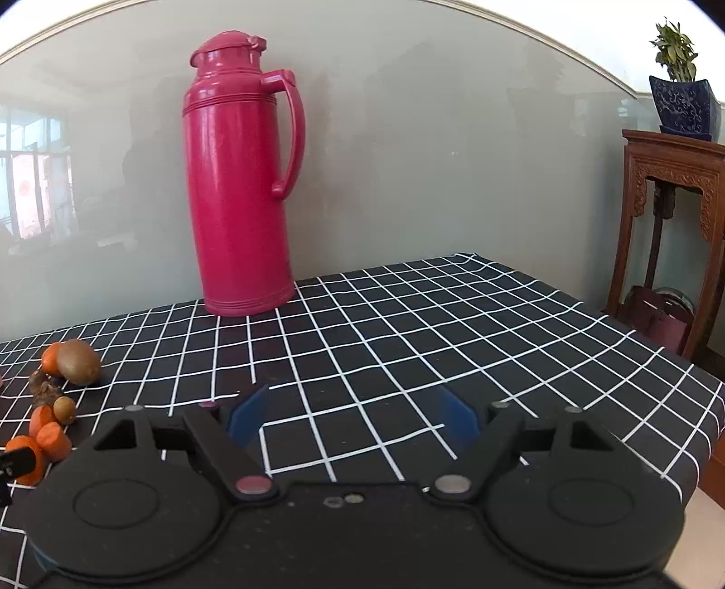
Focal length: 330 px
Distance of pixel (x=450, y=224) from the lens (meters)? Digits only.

0.618

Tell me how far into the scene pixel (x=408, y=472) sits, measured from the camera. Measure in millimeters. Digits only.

191

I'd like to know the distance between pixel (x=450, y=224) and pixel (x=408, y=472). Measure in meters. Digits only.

0.525

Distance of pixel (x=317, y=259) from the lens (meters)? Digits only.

0.559

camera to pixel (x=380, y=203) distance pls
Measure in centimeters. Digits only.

55.9

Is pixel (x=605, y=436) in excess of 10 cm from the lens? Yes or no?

no

